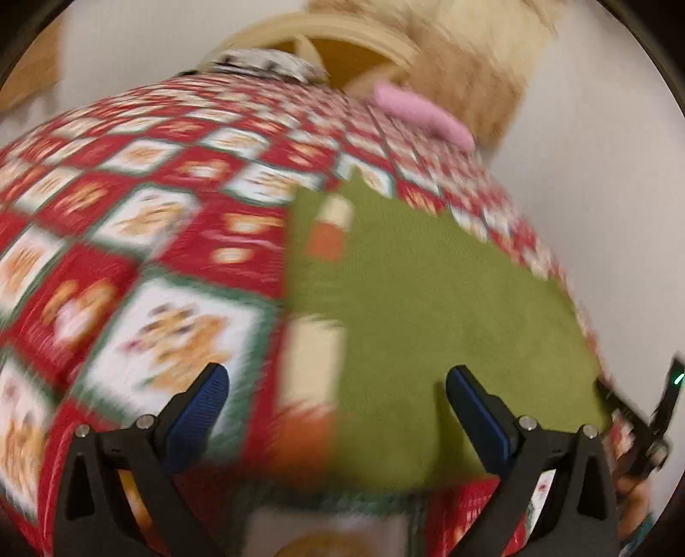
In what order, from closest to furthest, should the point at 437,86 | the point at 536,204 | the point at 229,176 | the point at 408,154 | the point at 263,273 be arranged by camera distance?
the point at 263,273 < the point at 229,176 < the point at 408,154 < the point at 437,86 < the point at 536,204

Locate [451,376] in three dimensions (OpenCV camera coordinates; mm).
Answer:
(54, 39, 107)

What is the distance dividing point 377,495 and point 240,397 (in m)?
0.072

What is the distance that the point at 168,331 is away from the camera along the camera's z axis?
0.366 ft

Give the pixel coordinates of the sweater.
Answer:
(428, 300)

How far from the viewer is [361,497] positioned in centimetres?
8.0

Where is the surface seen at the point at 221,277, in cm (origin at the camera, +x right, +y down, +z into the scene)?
(-6.8, -0.9, 14.7)

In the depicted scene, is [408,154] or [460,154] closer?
[408,154]

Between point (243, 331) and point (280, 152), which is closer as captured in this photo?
point (243, 331)

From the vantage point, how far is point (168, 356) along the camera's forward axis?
0.103m

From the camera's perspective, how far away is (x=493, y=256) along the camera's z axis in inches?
11.67

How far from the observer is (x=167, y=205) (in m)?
0.178

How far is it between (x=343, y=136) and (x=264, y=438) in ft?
1.696

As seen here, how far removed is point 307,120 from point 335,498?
1.962ft

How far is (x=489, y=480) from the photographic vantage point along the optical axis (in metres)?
0.094

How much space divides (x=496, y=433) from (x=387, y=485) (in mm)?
51

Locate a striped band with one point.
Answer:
(326, 240)

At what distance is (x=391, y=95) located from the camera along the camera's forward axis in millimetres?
931

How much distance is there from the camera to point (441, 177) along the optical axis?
513mm
